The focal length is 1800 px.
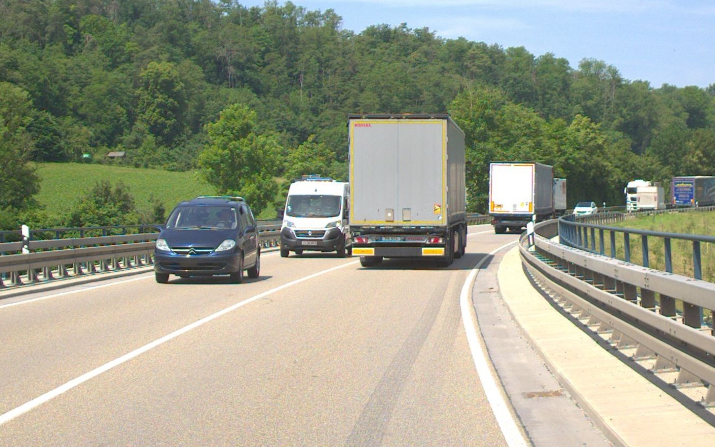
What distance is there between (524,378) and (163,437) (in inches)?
198

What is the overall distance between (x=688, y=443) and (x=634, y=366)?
16.7 ft

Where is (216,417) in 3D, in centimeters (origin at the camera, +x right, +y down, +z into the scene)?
(-101, 139, 1293)

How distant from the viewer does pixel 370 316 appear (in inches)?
988

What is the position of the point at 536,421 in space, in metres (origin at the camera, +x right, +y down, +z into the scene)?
(1.27, 1.39, 12.68)

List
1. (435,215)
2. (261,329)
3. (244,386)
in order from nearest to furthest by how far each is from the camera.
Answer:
(244,386), (261,329), (435,215)

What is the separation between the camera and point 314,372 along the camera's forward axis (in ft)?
53.9

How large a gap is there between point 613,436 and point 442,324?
11.4 m

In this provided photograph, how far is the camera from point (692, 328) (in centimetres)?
1221

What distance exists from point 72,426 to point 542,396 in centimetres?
414

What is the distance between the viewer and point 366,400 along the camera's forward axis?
14121 millimetres

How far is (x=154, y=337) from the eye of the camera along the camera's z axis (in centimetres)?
2065

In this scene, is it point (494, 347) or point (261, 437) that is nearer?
point (261, 437)

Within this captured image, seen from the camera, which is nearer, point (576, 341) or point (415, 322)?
point (576, 341)

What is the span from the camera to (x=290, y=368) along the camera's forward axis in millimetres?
16952

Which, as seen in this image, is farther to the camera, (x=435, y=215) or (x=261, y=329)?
(x=435, y=215)

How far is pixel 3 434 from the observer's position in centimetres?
1194

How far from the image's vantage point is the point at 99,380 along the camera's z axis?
51.6 feet

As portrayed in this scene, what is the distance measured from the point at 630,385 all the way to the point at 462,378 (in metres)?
2.22

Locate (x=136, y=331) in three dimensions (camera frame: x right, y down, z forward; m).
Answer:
(-2.67, 1.30, 21.72)

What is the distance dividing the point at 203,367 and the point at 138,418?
4078 mm

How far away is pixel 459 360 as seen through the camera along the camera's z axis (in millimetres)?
17825

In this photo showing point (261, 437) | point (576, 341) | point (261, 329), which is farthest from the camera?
point (261, 329)
